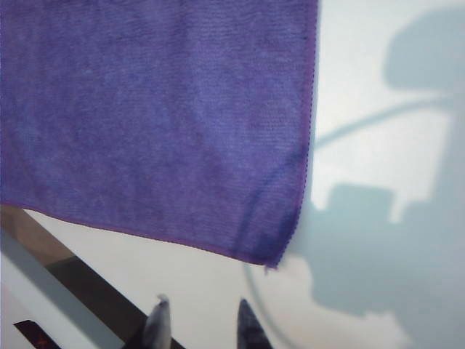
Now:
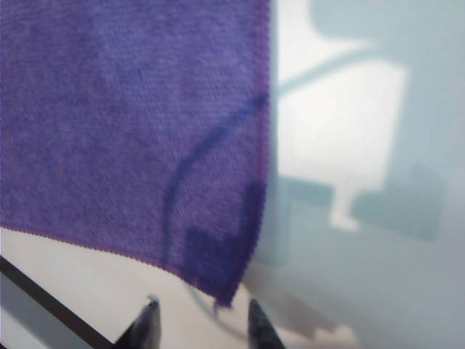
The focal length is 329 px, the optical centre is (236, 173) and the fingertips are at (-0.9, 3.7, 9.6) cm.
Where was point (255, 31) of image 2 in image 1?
[304, 88]
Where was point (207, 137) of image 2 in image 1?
[264, 154]
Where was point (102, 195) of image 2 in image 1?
[177, 197]
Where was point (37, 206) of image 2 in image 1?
[119, 207]
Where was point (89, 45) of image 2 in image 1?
[188, 92]
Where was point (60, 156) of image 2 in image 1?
[148, 168]
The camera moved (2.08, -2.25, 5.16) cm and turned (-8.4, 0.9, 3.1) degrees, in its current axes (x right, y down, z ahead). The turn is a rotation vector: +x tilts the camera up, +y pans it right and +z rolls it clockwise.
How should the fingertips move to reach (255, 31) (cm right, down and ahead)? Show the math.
Match in image 1: (304, 88)
Lens distortion: small
With the camera's turn undone = (304, 88) rotated by (8.4, -0.9, -3.1) degrees = (296, 31)
Disparity in x = 296 - 255 = 41 px
Pixels from centre = 296 - 236 = 60 px
Depth = (focal length × move right - pixels from centre × move ahead) / disparity = (329 × 2.08 - 60 × 5.16) / 41 = (684.32 - 309.6) / 41 = 374.72 / 41 = 9.1 cm
Right of the camera = (x - centre x) × depth / focal length = (255 - 236) × 9.1 / 329 = 0.5 cm
Down from the camera = (y - centre y) × depth / focal length = (31 - 173) × 9.1 / 329 = -3.9 cm
From the fingertips = (right, down, depth) - fingertips = (0.5, -3.9, 9.1) - (-0.9, 3.7, 9.6) = (1.4, -7.6, -0.5) cm
Between the fingers? no
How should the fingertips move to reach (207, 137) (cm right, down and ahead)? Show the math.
Match in image 1: (264, 154)
Lens distortion: small
With the camera's turn undone = (264, 154) rotated by (8.4, -0.9, -3.1) degrees = (257, 104)
Disparity in x = 257 - 207 = 50 px
Pixels from centre = 257 - 236 = 21 px
Depth = (focal length × move right - pixels from centre × move ahead) / disparity = (329 × 2.08 - 21 × 5.16) / 50 = (684.32 - 108.36) / 50 = 575.96 / 50 = 11.5 cm
Right of the camera = (x - centre x) × depth / focal length = (207 - 236) × 11.5 / 329 = -1.0 cm
Down from the camera = (y - centre y) × depth / focal length = (137 - 173) × 11.5 / 329 = -1.3 cm
From the fingertips = (right, down, depth) - fingertips = (-1.0, -1.3, 11.5) - (-0.9, 3.7, 9.6) = (-0.1, -5.0, 1.9) cm
Between the fingers? no
